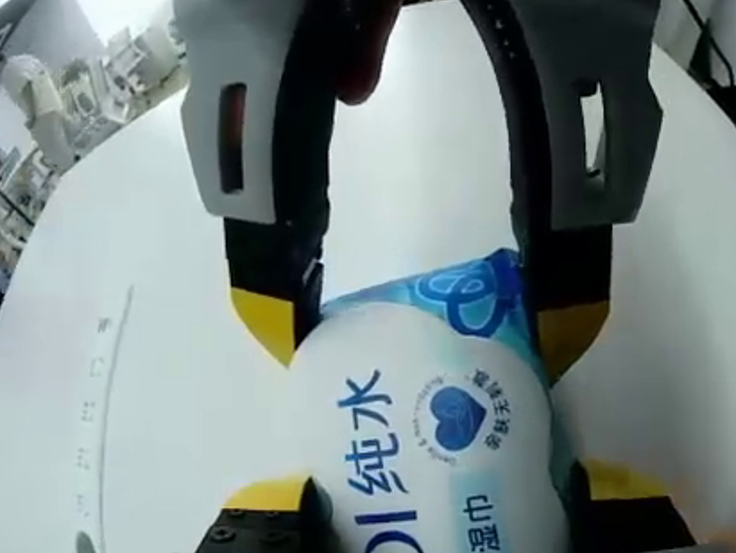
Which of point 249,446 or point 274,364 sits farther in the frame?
point 274,364

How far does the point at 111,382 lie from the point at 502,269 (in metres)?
0.312

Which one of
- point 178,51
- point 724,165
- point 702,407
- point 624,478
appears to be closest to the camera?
point 624,478

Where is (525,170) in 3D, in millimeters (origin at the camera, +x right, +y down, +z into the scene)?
(33, -24, 76)

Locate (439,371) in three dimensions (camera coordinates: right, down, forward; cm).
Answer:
(1.8, 2.4, 9.4)

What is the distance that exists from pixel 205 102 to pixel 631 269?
208 millimetres

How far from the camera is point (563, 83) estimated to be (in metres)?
0.058

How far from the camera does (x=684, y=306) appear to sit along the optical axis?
15.0 centimetres

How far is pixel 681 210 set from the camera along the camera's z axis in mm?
178

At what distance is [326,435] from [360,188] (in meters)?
0.199

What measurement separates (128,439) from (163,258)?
0.157m

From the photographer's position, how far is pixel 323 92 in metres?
0.086

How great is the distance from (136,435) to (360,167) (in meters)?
0.260

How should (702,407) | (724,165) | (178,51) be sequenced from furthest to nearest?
(178,51), (724,165), (702,407)

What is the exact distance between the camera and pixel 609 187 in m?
0.067

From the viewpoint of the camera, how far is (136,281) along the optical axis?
1.012 ft

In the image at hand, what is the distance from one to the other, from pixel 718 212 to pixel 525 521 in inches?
9.35

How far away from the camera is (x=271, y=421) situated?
0.195 m

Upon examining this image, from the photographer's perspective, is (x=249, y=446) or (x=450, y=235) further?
(x=450, y=235)

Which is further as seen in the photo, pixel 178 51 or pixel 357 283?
pixel 178 51

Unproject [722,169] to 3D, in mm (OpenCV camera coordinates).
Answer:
(254, -89, 180)

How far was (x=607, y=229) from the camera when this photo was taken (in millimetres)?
76

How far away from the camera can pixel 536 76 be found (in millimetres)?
60
